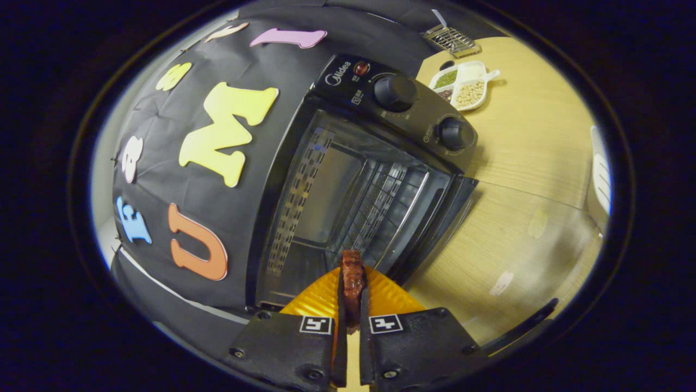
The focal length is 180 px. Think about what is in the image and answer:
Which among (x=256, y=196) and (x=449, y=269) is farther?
(x=256, y=196)

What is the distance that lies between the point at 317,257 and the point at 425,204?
246 millimetres

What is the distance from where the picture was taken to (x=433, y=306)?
0.466ft

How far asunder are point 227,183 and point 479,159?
1.957ft

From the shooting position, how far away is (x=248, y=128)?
414mm

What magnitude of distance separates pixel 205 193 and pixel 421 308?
621 mm

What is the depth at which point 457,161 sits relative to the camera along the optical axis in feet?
0.477

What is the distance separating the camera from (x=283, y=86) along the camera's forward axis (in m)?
0.404

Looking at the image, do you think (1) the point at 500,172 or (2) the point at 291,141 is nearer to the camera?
(2) the point at 291,141

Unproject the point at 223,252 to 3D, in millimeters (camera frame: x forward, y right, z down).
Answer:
(442, -438, 210)

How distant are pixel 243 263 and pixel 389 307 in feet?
1.879

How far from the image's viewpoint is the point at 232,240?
17.64 inches

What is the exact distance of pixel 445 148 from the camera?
13.7cm

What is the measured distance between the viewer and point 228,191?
0.431 m

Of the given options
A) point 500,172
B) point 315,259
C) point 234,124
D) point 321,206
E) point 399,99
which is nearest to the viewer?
point 399,99

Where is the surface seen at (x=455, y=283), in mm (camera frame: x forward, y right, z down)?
(136, 107, 101)

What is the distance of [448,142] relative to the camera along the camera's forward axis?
0.132 meters

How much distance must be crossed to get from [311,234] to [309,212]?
0.060 metres

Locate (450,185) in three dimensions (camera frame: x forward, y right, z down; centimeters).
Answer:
(15.9, 10.0, -1.5)

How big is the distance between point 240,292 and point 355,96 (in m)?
0.742

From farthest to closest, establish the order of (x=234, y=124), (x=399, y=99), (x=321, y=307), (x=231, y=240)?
(x=231, y=240), (x=234, y=124), (x=399, y=99), (x=321, y=307)

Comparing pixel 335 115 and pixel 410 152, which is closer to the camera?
pixel 335 115

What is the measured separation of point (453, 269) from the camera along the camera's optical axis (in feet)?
0.490
